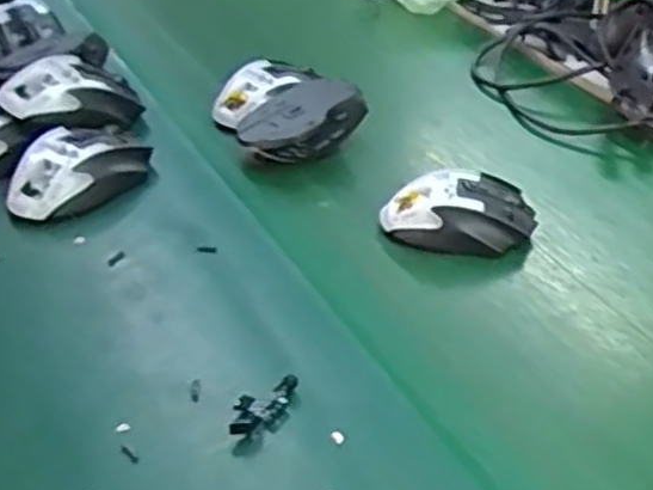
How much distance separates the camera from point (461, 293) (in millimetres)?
624

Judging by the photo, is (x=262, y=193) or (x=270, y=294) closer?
(x=270, y=294)

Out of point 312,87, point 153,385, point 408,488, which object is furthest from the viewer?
point 312,87

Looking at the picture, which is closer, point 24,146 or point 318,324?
point 318,324

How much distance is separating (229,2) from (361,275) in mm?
732

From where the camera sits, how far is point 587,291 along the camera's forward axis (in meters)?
0.62

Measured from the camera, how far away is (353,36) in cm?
109.9

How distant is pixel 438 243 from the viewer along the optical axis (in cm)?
65.5

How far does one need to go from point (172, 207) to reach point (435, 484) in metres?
0.33

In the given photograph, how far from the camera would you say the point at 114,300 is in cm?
61.3

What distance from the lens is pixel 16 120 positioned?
735 millimetres

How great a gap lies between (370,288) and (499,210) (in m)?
0.12

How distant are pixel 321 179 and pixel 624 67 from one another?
330 millimetres

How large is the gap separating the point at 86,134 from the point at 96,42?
18.2cm

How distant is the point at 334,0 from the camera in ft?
3.60

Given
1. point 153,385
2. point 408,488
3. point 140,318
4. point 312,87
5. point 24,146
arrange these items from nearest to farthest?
point 408,488 < point 153,385 < point 140,318 < point 24,146 < point 312,87

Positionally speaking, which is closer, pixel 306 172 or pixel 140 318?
pixel 140 318

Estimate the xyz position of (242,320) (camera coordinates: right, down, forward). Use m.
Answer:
(-0.052, 0.049, 0.584)

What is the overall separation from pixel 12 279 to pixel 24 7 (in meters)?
0.39

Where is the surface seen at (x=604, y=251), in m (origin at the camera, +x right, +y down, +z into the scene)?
(0.222, 0.006, 0.680)

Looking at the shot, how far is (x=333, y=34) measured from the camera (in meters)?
1.11

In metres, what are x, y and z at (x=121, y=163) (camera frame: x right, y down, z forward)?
(-0.158, -0.065, 0.716)

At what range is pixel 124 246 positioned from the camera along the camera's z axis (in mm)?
659
